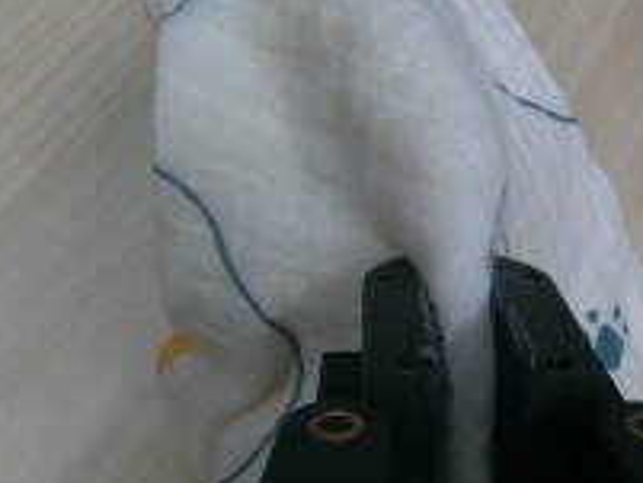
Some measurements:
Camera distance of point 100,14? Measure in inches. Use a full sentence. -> Seen from the camera, point 100,14 lies at a depth of 7.9 in.
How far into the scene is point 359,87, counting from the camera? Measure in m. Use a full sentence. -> Relative to the camera, point 359,87 sits at a depth of 0.095 m.
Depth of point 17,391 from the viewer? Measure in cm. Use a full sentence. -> The distance from the camera to point 17,391 is 16.8 cm.
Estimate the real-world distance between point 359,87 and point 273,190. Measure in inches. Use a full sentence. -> Taking depth into account, point 359,87 and point 273,190 are 0.8 in apart.
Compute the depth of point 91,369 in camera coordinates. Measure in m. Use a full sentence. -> The camera sees point 91,369 at a depth of 0.170 m.
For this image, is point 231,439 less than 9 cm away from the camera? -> nope
